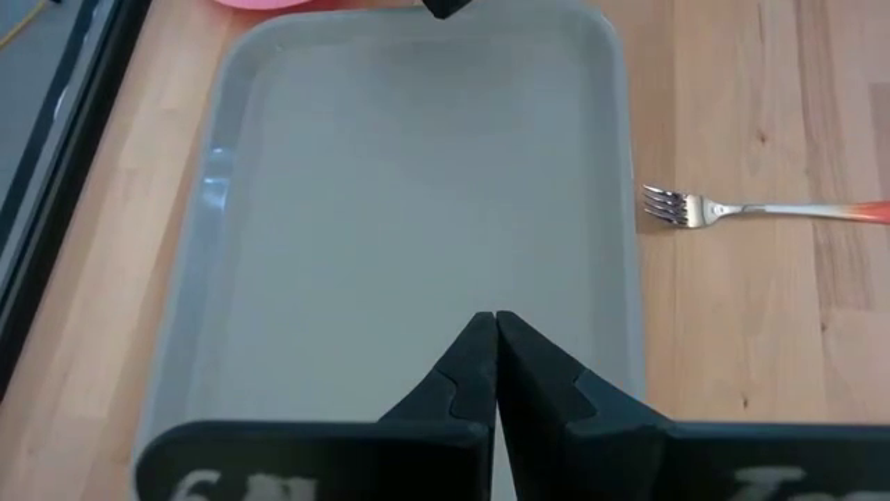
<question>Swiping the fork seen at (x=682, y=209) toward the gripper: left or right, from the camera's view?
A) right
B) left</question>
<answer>B) left</answer>
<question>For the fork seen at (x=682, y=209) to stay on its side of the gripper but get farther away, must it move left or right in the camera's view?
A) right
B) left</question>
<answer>A) right</answer>
